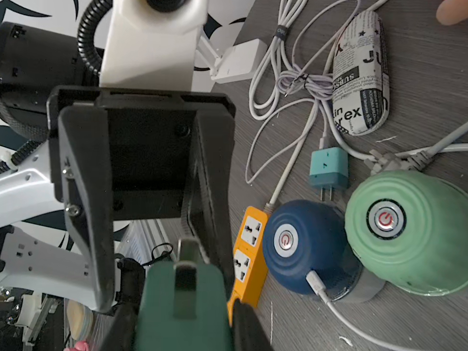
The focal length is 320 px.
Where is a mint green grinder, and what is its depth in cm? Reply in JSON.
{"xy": [421, 234], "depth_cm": 22.6}
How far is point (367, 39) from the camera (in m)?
0.399
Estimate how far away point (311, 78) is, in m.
0.474
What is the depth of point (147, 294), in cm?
9.9
